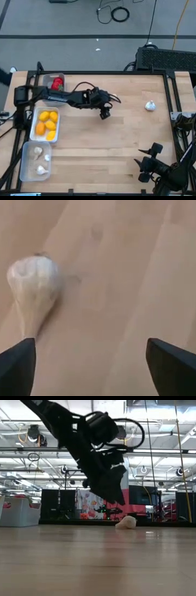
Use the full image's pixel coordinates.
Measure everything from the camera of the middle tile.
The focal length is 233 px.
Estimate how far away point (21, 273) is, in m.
0.167
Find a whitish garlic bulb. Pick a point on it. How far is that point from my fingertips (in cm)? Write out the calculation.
Where the fingertips would meet: at (92, 353), depth ≈ 11.0 cm
Whitish garlic bulb: at (32, 285), depth ≈ 16.3 cm
Forward = object depth − fingertip depth = 16.3 − 11.0 = 5.3 cm
Right of the fingertips ≈ -3.8 cm
Down from the fingertips ≈ -3.8 cm
Total distance = √(forward² + right² + down²) = √(5.3² + (-3.8)² + (-3.8)²) = 7.5 cm
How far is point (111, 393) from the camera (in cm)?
16.4
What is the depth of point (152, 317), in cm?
18.0
